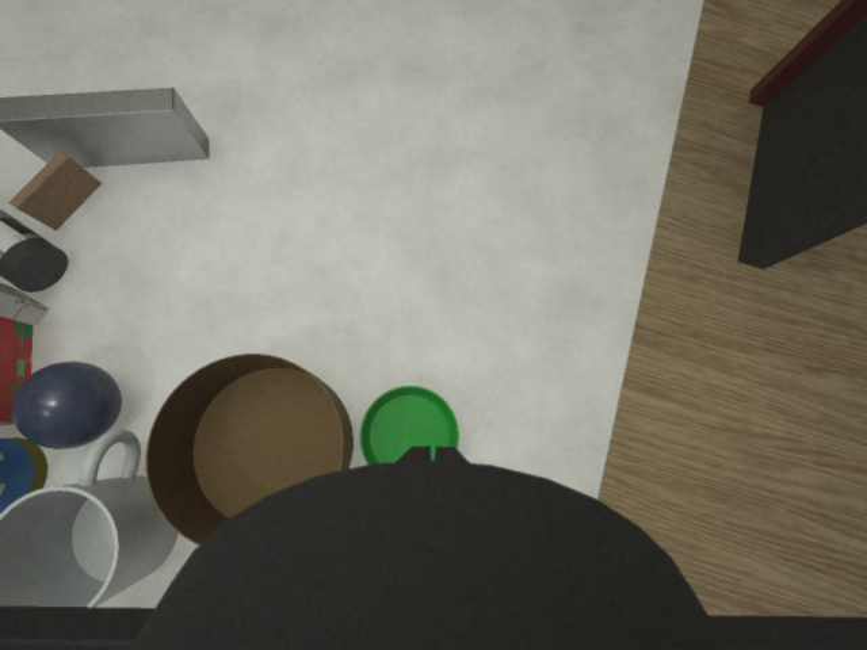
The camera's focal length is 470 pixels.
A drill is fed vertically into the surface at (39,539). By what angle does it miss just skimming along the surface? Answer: Around 1°.
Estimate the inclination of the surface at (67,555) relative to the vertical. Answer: Around 2°.
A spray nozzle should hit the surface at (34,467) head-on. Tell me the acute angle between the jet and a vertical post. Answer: Around 89°.
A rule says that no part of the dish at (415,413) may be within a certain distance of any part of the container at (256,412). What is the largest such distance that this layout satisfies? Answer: Around 0.7 cm.
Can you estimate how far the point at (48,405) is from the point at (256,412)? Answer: Around 13.9 cm.
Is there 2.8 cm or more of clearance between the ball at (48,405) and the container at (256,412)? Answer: Yes.
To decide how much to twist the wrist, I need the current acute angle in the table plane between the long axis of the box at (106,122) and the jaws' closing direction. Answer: Around 7°.
